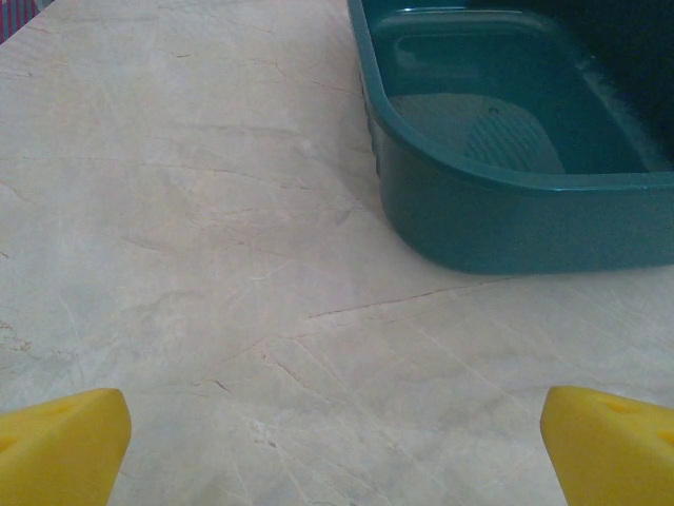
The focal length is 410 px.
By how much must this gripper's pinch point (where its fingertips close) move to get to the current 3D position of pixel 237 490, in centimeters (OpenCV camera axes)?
(-2.9, 3.7, 3.2)

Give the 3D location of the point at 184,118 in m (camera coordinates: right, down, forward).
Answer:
(-0.083, -0.077, 0.235)

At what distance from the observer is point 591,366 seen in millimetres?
146

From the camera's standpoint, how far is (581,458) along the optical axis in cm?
8.0

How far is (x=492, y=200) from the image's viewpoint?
0.123 meters

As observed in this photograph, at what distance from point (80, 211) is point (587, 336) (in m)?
0.224

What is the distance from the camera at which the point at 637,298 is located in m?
0.162

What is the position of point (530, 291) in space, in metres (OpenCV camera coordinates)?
(0.080, 0.015, 0.165)

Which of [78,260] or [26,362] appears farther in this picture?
[78,260]

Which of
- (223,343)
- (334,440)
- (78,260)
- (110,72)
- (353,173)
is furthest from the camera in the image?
(110,72)

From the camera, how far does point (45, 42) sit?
0.947ft

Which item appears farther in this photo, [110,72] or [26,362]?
[110,72]

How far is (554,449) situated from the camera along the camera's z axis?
90 mm

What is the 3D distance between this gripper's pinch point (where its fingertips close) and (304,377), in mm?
54

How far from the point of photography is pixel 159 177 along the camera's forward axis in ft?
0.677

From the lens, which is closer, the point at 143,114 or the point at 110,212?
the point at 110,212

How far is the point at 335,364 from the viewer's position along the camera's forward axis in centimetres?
14.8

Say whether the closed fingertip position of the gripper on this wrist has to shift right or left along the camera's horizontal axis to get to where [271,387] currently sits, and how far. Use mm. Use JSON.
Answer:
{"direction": "left", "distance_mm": 22}

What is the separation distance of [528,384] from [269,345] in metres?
0.093

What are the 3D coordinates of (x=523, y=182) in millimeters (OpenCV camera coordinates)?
(53, -20, 114)

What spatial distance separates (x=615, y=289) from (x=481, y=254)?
2.47 inches

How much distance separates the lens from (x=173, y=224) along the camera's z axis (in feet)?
0.617

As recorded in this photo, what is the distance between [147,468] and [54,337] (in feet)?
0.213

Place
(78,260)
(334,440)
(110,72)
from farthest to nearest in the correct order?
(110,72), (78,260), (334,440)

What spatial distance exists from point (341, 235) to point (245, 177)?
0.196ft

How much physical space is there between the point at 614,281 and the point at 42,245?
0.245 m

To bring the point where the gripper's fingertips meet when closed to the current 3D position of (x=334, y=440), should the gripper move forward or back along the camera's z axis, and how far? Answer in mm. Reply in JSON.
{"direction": "forward", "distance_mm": 41}
